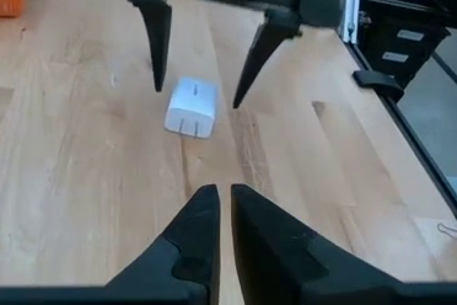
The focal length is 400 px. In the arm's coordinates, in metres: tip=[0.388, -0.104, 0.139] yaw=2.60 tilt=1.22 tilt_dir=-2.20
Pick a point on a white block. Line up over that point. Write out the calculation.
White block: at (192, 106)
Going straight down, the gripper lands: below the image
Error right in the image: about 0.020 m
Error up in the image: about 0.185 m
Image right, in the arm's axes = (cos(yaw), sin(yaw)) = (cos(2.60), sin(2.60)) = (-0.857, 0.516)
Image up, in the arm's axes = (-sin(yaw), cos(yaw)) = (-0.516, -0.857)
Move = error right * image right + error up * image up = 0.020 * (-0.857, 0.516) + 0.185 * (-0.516, -0.857) = (-0.113, -0.148) m
New position = tip + move = (0.388, -0.104) + (-0.113, -0.148) = (0.275, -0.252) m
Distance to move = sqrt((-0.113)^2 + (-0.148)^2) = 0.186 m
Lined up to begin with (within 0.02 m)? 0.186 >= 0.02, so no
